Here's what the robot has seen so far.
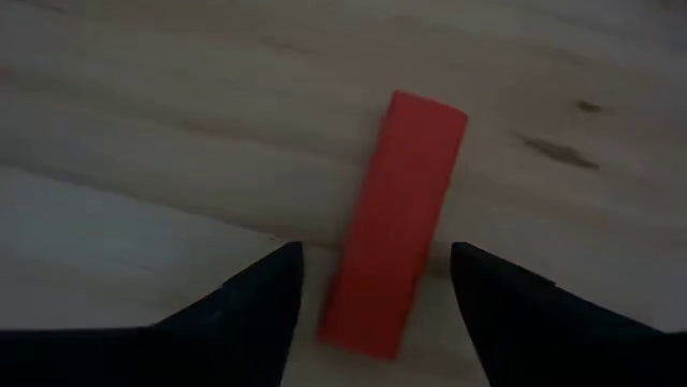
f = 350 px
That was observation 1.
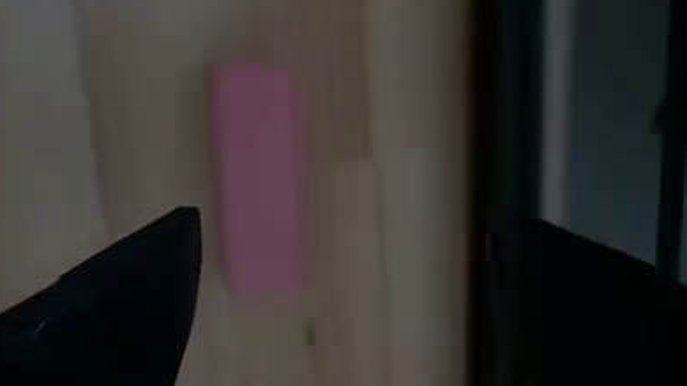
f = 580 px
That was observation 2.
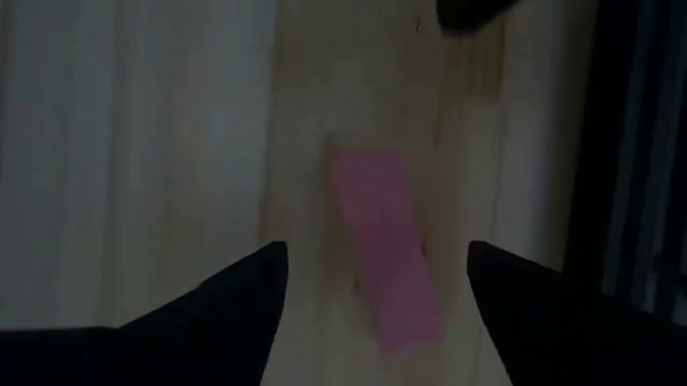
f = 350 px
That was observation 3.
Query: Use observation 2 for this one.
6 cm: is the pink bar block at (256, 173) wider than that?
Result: Nope.
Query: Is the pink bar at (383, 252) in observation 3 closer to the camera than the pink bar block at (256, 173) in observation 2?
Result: Yep.
